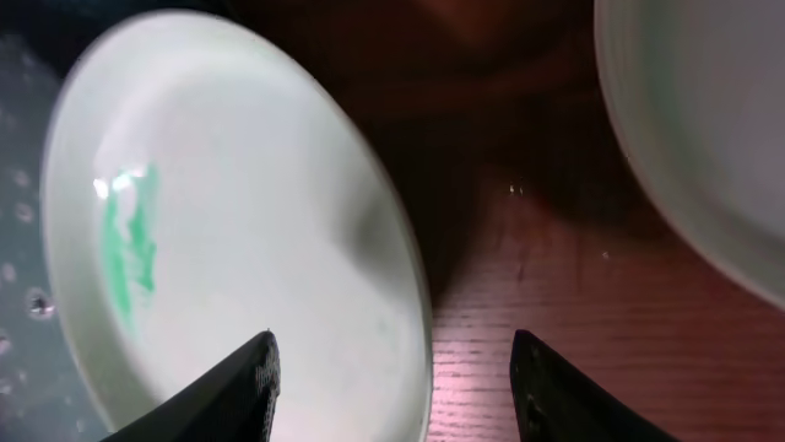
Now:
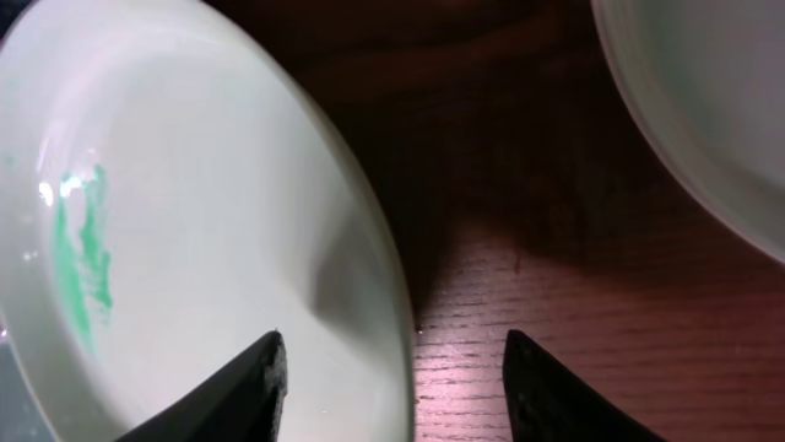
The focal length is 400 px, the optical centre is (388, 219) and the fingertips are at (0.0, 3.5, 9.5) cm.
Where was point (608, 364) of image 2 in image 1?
[596, 366]
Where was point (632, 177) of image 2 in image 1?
[625, 203]
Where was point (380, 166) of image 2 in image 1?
[405, 181]
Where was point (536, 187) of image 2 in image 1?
[541, 208]
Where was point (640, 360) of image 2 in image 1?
[623, 364]
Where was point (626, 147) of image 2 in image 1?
[621, 177]
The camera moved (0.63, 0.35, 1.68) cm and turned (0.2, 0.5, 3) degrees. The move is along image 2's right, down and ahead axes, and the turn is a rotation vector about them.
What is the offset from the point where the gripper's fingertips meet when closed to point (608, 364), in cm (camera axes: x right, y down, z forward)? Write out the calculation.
In image 1: (596, 366)
Lens distortion: small
With the camera's turn undone = (596, 366) rotated by (-0.2, -0.5, -3) degrees = (599, 356)
Shift in x = 599 - 608 = -9 px, too small to triangulate
Depth by eye ≈ 12.1 cm
Right of the camera = (x - centre x) * depth / focal length = (608 - 388) * 12.1 / 400 = 6.7 cm
Down from the camera = (y - centre y) * depth / focal length = (364 - 219) * 12.1 / 400 = 4.4 cm
Offset = (right, down, depth) - fingertips = (6.7, 4.4, 12.1) - (0.0, 3.5, 9.5) = (6.7, 0.9, 2.6) cm
Would the fingertips close on that exact spot? no
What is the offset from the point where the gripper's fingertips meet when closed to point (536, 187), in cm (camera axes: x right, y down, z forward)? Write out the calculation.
In image 1: (541, 208)
Lens distortion: small
With the camera's turn undone = (541, 208) rotated by (-0.2, -0.5, -3) degrees = (536, 202)
Shift in y = 202 - 187 = 15 px
Pixels from centre = 202 - 219 = -17 px
Depth = (focal length * move down - pixels from centre * move ahead) / shift = (400 * 0.35 - (-17) * 1.68) / 15 = (140 - (-28.56)) / 15 = 168.56 / 15 = 11.2 cm
Right of the camera = (x - centre x) * depth / focal length = (536 - 388) * 11.2 / 400 = 4.1 cm
Down from the camera = (y - centre y) * depth / focal length = (187 - 219) * 11.2 / 400 = -0.9 cm
Offset = (right, down, depth) - fingertips = (4.1, -0.9, 11.2) - (0.0, 3.5, 9.5) = (4.1, -4.4, 1.7) cm
Would the fingertips close on that exact spot? no
